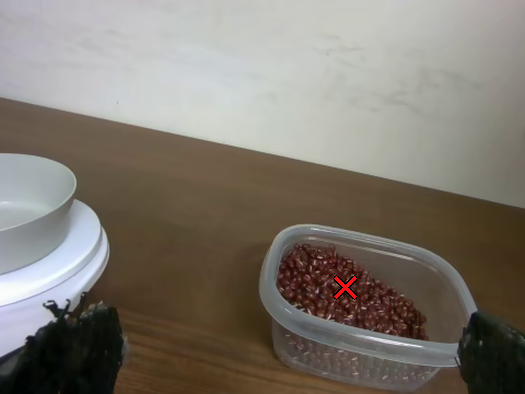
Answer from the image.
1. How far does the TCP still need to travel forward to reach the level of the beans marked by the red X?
152 mm
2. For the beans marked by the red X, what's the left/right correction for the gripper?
right by 37 mm
